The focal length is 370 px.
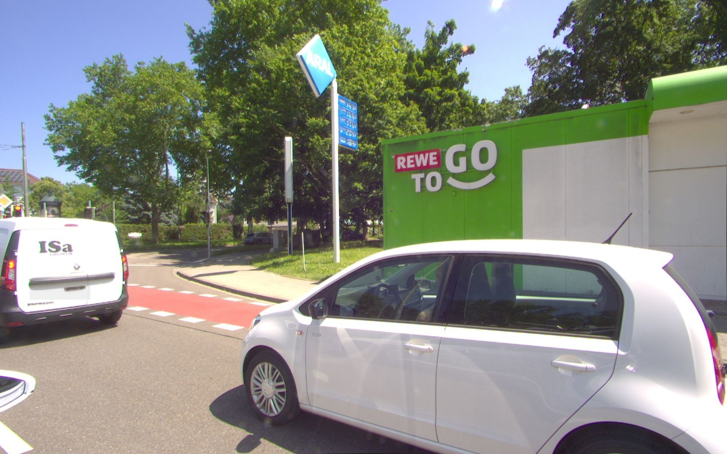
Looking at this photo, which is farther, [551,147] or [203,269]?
[203,269]

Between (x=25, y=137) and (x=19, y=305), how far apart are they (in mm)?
37410

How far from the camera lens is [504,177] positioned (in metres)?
8.59

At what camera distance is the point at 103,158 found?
34.5m

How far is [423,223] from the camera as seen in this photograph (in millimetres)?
9701

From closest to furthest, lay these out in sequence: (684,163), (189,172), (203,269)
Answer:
(684,163) < (203,269) < (189,172)

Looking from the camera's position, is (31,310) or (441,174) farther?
(441,174)

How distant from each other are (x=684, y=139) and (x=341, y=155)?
38.7ft

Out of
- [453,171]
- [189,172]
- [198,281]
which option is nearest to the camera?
[453,171]

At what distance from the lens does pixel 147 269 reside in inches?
680

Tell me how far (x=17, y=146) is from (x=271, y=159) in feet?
82.4

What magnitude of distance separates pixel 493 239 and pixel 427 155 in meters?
2.61

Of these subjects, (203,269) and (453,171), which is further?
(203,269)

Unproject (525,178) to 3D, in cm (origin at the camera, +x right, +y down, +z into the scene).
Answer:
(363, -120, 836)

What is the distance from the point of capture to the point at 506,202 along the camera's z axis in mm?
8564

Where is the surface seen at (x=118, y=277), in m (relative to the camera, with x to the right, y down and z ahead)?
(-4.10, 0.70, 6.20)

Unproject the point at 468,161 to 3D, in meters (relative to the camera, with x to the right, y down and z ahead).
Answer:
(2.53, -1.68, 9.02)

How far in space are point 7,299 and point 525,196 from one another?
9.25 m

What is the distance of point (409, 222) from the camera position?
32.6ft

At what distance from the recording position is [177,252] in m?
30.7

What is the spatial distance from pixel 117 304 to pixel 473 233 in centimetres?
738

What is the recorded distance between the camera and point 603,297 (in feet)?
9.49

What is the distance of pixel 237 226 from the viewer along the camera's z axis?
215 ft
